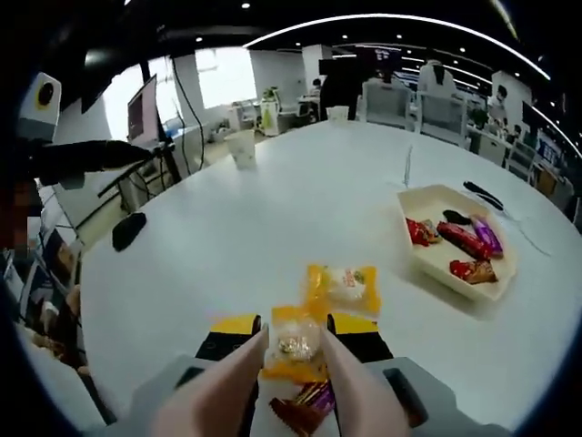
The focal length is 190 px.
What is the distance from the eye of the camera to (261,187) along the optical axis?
35.5cm

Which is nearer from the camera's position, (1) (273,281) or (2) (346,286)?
(2) (346,286)

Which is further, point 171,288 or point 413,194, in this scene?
point 413,194

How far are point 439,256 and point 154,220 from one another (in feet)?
1.568

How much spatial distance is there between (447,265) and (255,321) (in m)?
0.216

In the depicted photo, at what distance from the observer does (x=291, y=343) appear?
0.413ft

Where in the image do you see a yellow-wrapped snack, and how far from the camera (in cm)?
[295,350], 12.1 cm

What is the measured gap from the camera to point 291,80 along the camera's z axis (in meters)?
4.694

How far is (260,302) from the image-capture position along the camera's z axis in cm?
17.5

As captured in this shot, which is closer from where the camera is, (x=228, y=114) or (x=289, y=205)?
(x=289, y=205)

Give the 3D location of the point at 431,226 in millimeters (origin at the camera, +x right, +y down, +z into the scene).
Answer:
(182, 1, 208)

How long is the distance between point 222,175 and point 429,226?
0.432m

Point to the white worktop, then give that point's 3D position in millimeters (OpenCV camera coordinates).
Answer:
[273, 218], at (-29, -10, 275)

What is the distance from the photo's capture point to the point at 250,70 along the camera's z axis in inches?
151.16

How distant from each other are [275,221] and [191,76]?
16.012ft

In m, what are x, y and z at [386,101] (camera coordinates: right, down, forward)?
(0.824, -1.099, 1.295)

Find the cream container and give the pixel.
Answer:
(436,264)

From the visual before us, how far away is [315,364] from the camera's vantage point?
4.43 inches

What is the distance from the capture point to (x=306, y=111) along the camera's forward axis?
3.023 metres

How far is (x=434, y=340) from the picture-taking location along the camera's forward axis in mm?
116
